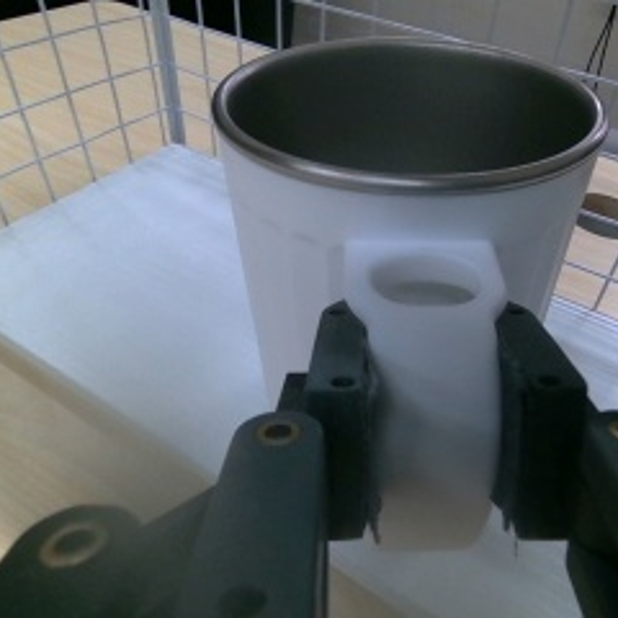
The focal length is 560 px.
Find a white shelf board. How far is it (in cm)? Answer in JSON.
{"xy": [101, 287], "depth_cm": 23.8}
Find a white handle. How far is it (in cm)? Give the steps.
Pixel: (421, 274)
Opposite edges: (424, 243), (424, 547)
Size in pixels = 547 - 243 = 304 px
Actual size ≈ 4.8 cm
Distance = focal length · actual size / size in pixels = 560 · 4.8 / 304 = 8.8 cm
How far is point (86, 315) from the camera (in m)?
0.226
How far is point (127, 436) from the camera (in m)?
0.205
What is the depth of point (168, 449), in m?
0.187
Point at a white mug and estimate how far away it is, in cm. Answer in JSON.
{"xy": [408, 145], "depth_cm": 18.6}
